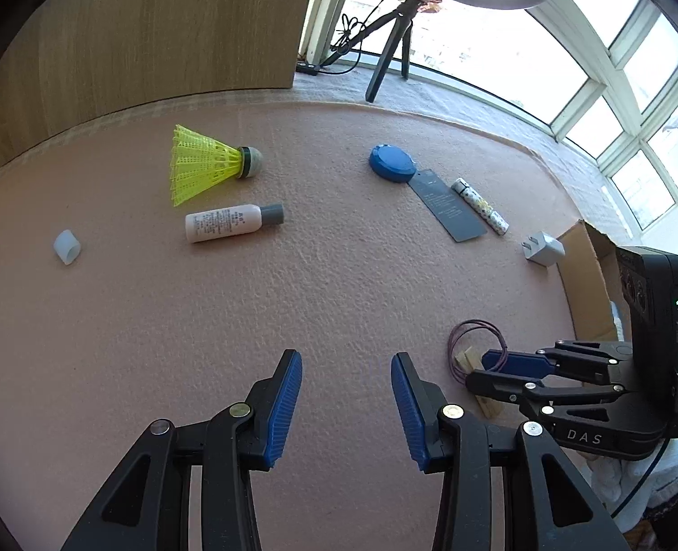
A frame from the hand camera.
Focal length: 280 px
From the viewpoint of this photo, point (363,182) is 253 millimetres away.
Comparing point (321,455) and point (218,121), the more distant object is point (218,121).
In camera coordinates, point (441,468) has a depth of 61 millimetres.
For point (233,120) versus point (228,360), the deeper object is point (233,120).
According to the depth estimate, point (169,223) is 184 millimetres from the camera.
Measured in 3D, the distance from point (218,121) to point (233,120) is 17 millimetres.
